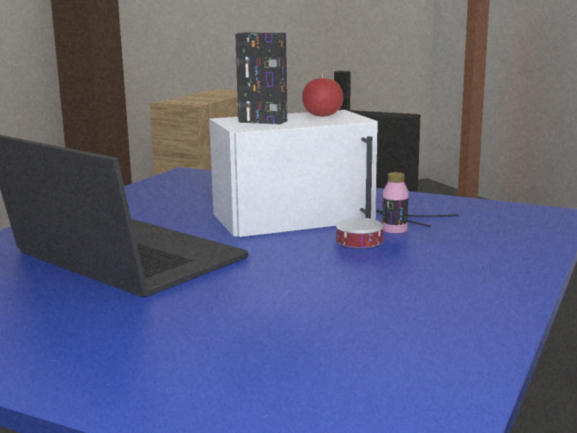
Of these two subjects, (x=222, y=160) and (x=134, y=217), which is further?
(x=134, y=217)

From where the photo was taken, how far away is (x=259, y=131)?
4.416ft

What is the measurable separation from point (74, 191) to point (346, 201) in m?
0.533

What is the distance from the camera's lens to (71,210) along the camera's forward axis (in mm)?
1155

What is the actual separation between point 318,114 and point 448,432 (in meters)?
0.832

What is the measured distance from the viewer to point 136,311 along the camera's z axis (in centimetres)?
107.2

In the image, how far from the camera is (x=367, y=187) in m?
1.408

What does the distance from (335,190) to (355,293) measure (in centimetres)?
34.3

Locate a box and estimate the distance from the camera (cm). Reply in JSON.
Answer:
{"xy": [261, 77], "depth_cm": 139.9}

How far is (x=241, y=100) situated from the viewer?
142.5 centimetres

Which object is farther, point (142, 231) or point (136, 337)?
point (142, 231)

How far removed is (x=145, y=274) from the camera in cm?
117.7

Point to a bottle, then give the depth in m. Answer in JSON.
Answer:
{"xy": [395, 204], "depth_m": 1.390}

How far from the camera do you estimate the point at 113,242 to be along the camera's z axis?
3.647 feet

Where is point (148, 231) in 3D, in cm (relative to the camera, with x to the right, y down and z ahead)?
(-25.8, 2.8, 139.5)

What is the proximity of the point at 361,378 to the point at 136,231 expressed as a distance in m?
0.657

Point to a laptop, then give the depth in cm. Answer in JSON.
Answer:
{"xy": [93, 220], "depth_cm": 112.5}

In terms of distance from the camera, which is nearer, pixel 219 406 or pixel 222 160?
pixel 219 406

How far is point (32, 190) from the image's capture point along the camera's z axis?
1.210 metres

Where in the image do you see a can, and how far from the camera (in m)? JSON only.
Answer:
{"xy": [359, 233], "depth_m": 1.306}

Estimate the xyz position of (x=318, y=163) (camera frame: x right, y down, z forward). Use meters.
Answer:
(0.055, -0.098, 1.399)
